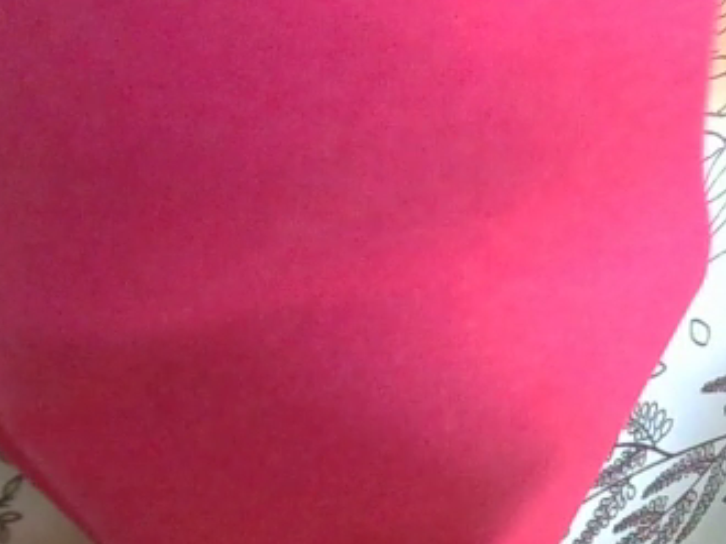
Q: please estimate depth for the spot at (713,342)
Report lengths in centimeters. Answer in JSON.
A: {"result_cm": 11.1}
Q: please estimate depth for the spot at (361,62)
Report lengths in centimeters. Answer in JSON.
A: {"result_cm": 6.3}
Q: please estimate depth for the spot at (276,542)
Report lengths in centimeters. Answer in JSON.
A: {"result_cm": 7.1}
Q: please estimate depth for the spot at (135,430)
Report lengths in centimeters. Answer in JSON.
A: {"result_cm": 6.3}
